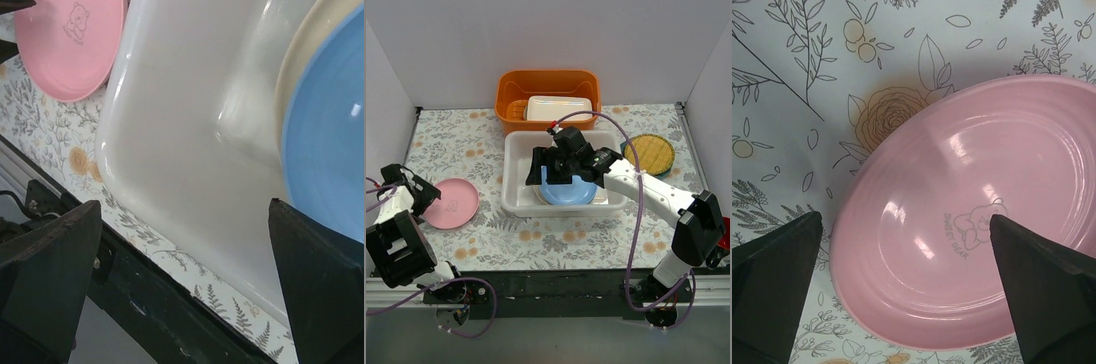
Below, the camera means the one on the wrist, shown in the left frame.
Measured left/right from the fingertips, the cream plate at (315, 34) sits 8 centimeters to the right.
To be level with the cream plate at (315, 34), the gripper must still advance 11 centimeters.
